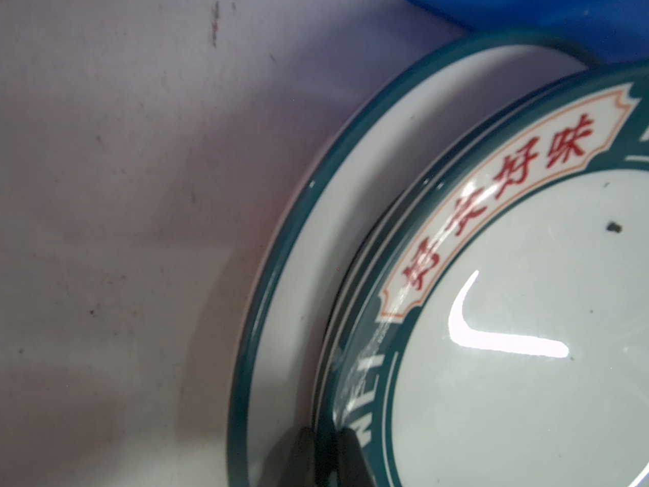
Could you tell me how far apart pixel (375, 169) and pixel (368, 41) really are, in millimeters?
Close to 46 mm.
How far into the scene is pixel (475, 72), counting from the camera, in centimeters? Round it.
About 9 cm from the camera.
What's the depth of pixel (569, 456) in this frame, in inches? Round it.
Its depth is about 5 in.
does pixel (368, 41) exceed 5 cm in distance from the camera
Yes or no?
Yes
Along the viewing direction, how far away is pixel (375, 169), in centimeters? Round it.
About 8 cm from the camera.
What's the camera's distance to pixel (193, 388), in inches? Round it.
Depth: 4 in.
